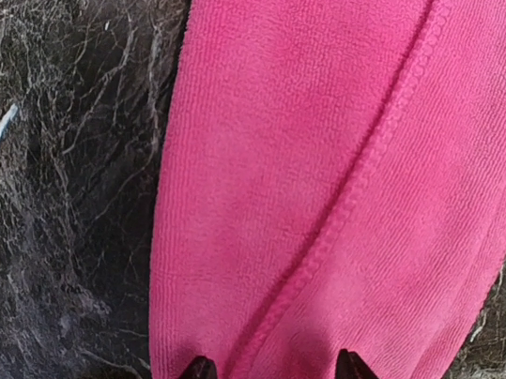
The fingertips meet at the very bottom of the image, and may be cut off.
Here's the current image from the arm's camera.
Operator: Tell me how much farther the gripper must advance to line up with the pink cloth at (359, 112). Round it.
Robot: Around 3 cm.
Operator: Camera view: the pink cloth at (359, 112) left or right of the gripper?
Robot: Right.
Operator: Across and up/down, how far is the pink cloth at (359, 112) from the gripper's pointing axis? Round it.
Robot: Right 2 cm / up 7 cm.
